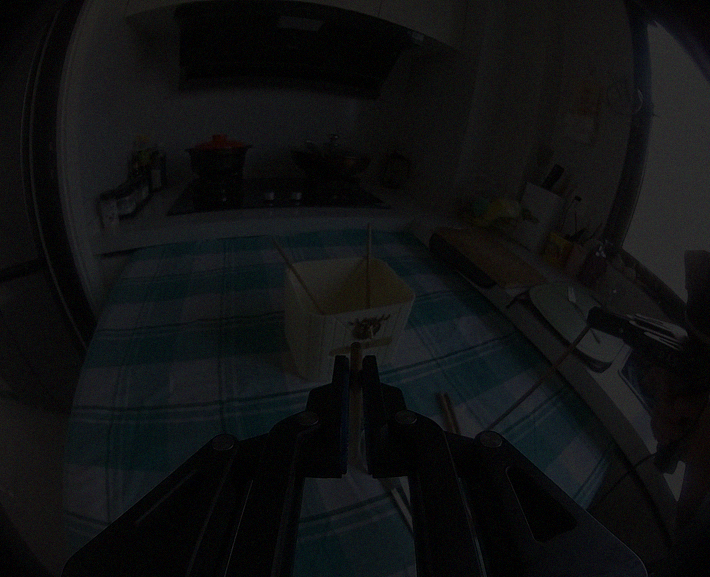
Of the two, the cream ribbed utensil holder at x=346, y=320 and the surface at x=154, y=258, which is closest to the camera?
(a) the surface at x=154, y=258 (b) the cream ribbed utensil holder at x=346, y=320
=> (b) the cream ribbed utensil holder at x=346, y=320
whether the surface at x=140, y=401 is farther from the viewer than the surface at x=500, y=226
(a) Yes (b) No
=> (b) No
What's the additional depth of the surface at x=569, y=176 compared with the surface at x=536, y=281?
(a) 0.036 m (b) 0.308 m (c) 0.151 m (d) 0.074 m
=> (c) 0.151 m
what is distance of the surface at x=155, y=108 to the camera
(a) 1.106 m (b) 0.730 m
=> (b) 0.730 m
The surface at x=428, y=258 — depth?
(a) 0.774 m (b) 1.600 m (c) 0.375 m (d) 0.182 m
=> (a) 0.774 m
